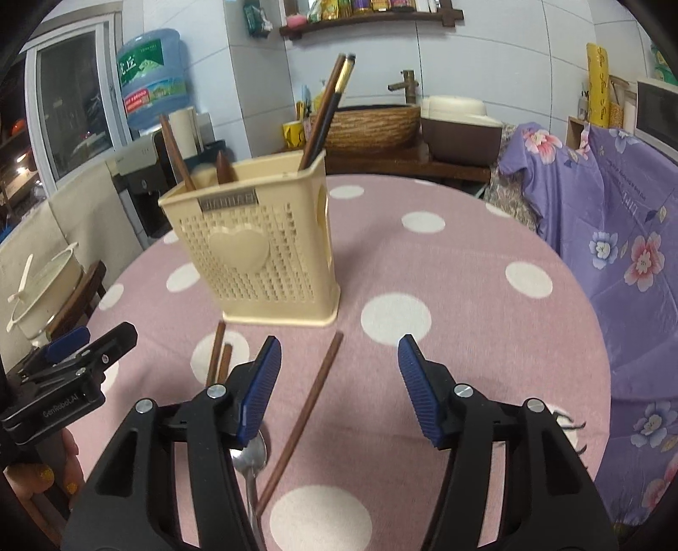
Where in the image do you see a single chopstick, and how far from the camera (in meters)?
(303, 418), 0.182 meters

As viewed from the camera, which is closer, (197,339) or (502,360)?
(502,360)

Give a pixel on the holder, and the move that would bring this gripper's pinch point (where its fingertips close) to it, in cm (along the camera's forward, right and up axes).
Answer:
(259,250), offset (7.3, -6.6, 5.5)

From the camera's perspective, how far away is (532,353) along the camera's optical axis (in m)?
0.191

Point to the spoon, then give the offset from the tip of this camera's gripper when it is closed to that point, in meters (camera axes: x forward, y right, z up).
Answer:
[252,462], offset (0.018, -0.065, -0.103)

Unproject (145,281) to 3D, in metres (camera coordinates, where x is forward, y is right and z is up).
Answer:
(0.365, -0.340, -0.013)

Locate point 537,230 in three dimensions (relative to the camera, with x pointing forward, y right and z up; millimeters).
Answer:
(557, 542, 119)

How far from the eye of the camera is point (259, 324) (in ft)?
0.879

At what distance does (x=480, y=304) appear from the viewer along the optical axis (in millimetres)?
251

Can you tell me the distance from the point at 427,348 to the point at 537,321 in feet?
0.442

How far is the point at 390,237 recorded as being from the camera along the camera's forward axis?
369 mm

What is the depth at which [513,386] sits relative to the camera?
17.3 centimetres

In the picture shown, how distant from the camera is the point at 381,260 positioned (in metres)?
0.330

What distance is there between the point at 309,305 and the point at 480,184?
642 millimetres

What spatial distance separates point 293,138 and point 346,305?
95.1cm

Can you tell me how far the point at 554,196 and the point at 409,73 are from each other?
684 millimetres

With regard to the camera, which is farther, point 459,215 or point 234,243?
point 459,215

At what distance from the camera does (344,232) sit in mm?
396

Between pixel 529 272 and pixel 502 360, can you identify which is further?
pixel 529 272

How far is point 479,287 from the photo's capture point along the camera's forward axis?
270 millimetres
